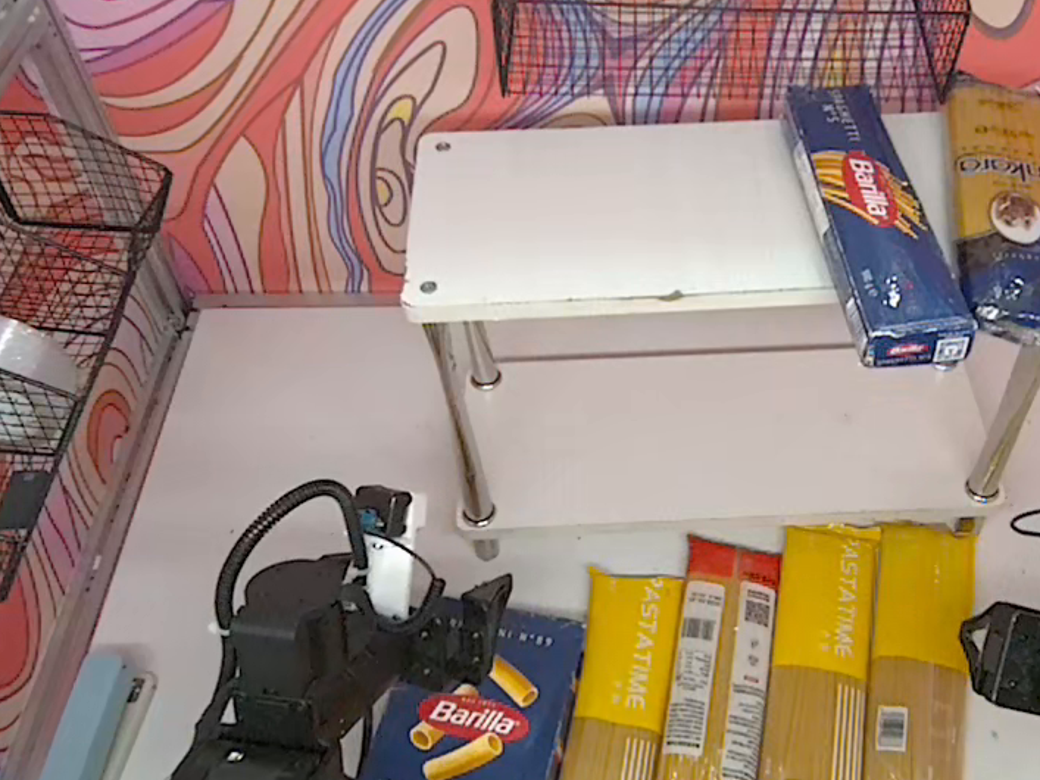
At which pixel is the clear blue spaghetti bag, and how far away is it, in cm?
(1018, 255), 73.7 cm
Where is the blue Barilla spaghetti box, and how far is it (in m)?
(896, 278), 0.750 m
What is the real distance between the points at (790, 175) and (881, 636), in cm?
41.0
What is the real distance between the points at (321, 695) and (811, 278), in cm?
42.8
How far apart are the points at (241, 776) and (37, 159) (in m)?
0.642
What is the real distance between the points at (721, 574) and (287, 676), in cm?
45.0
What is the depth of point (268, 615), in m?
0.625
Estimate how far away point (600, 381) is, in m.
1.084
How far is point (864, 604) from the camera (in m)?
0.973
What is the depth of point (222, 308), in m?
1.250
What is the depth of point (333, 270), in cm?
124.1
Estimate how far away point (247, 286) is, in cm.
125.9
